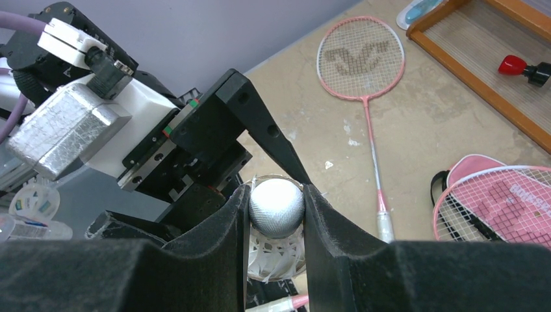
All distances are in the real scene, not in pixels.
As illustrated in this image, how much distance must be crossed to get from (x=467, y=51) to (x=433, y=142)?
0.227 metres

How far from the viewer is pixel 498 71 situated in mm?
560

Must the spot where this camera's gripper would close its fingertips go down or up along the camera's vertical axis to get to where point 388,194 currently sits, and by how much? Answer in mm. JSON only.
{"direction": "down", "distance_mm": 50}

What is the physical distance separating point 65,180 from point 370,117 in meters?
0.836

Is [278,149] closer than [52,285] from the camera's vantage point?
No

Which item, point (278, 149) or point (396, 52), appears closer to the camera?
point (278, 149)

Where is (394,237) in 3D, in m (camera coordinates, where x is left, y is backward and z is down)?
(-0.204, -0.502, 0.137)

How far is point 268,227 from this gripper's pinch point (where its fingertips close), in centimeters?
3.1

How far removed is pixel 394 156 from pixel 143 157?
0.493 metres

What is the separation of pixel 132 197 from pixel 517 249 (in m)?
0.782

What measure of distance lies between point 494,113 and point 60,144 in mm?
660

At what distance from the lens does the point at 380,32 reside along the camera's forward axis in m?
0.673

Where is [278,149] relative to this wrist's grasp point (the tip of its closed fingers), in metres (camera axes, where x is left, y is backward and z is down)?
(0.000, -0.053, -0.023)

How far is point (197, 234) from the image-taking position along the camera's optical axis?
0.082 m

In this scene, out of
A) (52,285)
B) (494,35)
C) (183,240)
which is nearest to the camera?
(52,285)

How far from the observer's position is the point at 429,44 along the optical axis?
60.7 cm

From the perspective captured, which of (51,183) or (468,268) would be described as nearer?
(468,268)

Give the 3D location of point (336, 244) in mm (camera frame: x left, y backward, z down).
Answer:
(-14, -72, 22)

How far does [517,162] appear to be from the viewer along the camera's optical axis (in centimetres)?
49.5

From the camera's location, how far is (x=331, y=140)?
0.613 m

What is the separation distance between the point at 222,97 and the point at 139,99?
4.7cm

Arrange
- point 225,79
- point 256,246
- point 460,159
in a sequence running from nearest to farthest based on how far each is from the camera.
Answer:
point 256,246
point 225,79
point 460,159

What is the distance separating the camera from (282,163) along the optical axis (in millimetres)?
206

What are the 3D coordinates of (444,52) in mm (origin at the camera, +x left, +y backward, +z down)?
(-346, -589, -228)

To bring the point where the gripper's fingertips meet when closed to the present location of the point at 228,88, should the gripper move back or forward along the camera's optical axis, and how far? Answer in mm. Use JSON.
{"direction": "forward", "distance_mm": 25}

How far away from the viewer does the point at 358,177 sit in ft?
1.857

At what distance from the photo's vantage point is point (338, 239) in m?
0.077
